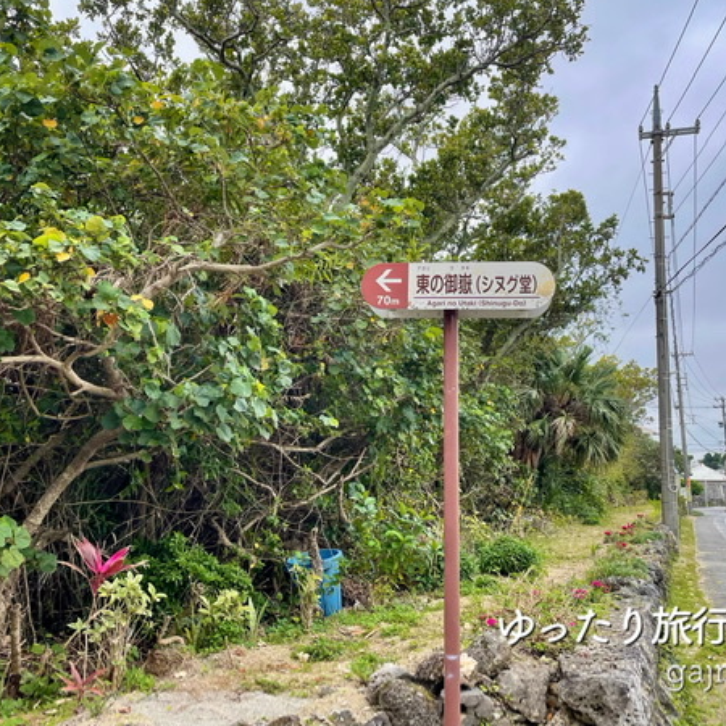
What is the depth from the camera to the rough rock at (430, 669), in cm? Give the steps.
Edges: (439, 650), (439, 689)
Actual size parallel to the image plane ~ 25.2 cm
Apparent size = 689 - 650 = 39 px
Focal length ~ 670 px
Depth = focal length * actual size / apparent size = 670 * 25.2 / 39 = 432.9 cm
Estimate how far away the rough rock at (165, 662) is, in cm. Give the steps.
Edges: (144, 661), (185, 661)
Actual size parallel to the image plane ~ 31.3 cm
Apparent size = 185 - 144 = 41 px
Depth = focal length * actual size / apparent size = 670 * 31.3 / 41 = 511.5 cm
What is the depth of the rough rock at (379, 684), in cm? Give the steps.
Edges: (368, 700), (403, 666)
Actual size parallel to the image plane ~ 31.4 cm
Apparent size = sqrt((403 - 368)**2 + (700 - 666)**2) = 49 px
Depth = focal length * actual size / apparent size = 670 * 31.4 / 49 = 429.3 cm
